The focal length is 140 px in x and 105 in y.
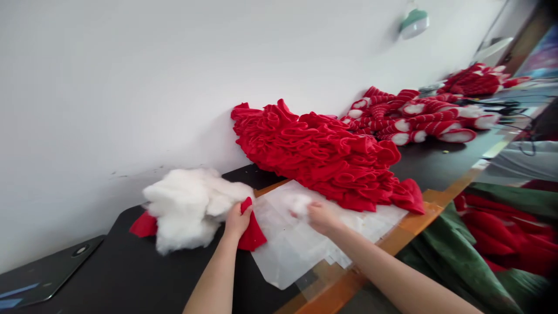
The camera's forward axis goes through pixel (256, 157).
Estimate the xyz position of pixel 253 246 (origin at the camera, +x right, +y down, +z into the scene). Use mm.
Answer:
(-7, 277, 323)

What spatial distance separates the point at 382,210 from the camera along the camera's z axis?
35.2cm

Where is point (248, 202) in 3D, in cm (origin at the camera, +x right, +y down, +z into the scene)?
(-2.5, 17.5, 40.5)

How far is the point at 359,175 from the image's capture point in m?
0.349

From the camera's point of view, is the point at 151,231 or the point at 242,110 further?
the point at 242,110

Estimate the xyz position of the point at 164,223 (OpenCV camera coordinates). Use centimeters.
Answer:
(-22.0, 20.7, 32.8)

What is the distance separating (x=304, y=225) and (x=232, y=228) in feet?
0.601

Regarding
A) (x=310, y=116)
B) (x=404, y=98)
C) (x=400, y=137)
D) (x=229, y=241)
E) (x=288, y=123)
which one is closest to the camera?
(x=229, y=241)

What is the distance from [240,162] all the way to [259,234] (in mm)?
416

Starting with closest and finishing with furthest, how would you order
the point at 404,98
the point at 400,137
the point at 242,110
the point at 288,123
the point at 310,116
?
the point at 288,123 < the point at 310,116 < the point at 242,110 < the point at 400,137 < the point at 404,98

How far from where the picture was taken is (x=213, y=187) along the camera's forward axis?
1.325 feet

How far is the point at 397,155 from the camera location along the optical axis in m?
0.364

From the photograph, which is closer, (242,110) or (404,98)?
(242,110)

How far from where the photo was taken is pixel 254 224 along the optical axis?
0.352 meters

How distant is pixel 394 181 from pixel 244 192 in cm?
40.9

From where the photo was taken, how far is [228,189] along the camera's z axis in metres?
0.418

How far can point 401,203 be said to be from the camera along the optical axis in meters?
0.343

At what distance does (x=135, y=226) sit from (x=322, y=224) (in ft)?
1.734

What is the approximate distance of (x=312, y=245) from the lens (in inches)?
12.00

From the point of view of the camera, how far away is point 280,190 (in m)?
0.493

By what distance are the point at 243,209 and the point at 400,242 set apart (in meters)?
0.352

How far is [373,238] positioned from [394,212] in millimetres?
112

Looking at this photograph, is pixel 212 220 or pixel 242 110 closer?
pixel 212 220
